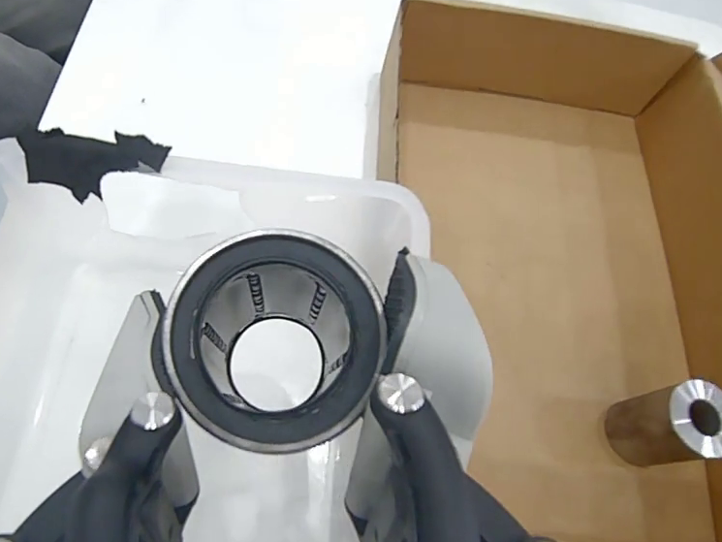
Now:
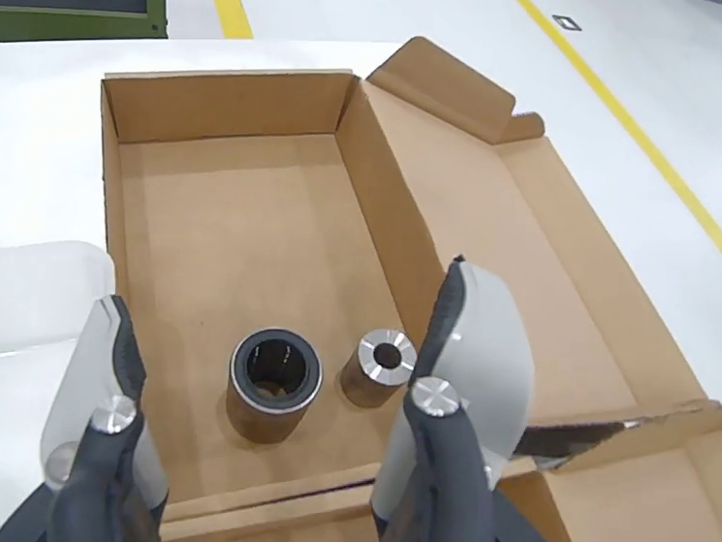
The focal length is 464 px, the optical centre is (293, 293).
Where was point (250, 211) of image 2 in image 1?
[524, 189]
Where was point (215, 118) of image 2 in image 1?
[506, 70]
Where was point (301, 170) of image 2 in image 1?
[589, 153]
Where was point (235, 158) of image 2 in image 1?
[514, 122]
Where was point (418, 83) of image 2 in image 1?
out of view
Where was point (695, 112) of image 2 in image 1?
out of view
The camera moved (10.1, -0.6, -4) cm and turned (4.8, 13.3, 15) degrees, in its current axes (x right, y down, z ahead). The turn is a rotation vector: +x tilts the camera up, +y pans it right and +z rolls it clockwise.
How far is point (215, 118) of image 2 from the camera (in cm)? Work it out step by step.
In image 1: (506, 70)
Lens distortion: too large to triangulate
Estimated depth: about 40.7 cm
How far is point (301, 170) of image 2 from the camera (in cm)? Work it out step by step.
In image 1: (589, 153)
Lens distortion: too large to triangulate
Estimated depth: about 42.3 cm
